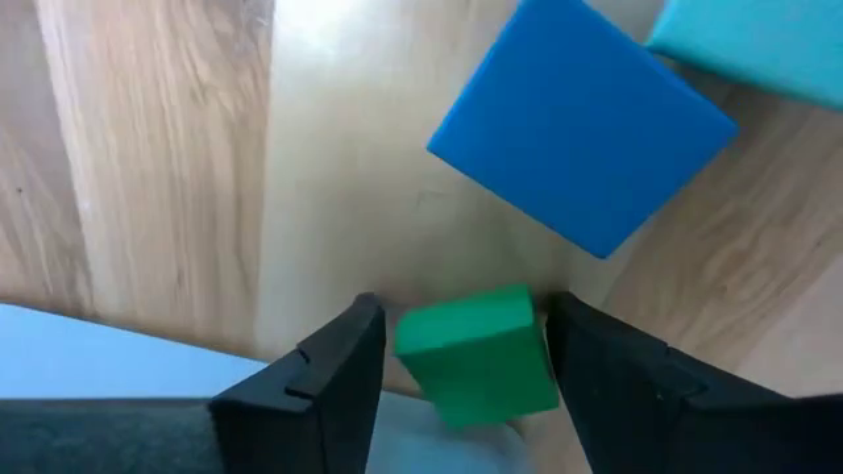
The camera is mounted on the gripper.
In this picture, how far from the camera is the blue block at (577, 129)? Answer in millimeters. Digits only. 64
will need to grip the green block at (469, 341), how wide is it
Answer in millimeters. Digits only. 30
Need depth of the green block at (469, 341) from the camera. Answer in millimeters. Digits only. 92
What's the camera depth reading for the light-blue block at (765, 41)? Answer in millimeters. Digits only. 59
